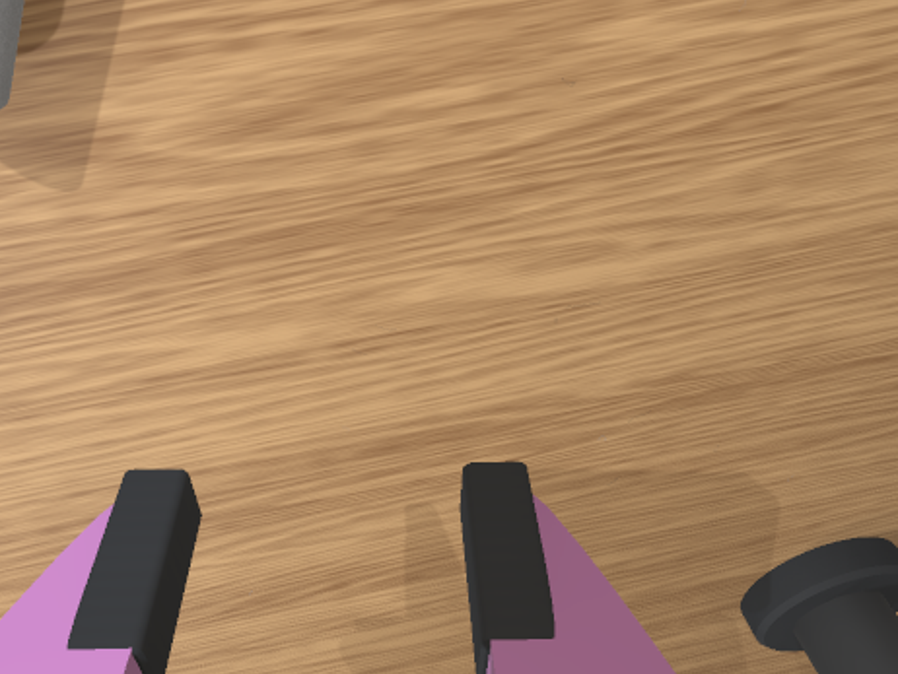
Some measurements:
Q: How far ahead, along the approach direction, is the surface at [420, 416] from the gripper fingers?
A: Something like 11.2 cm.
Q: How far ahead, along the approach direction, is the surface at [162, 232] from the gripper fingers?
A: Something like 9.8 cm.
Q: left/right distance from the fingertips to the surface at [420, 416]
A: Something like 1.9 cm right.
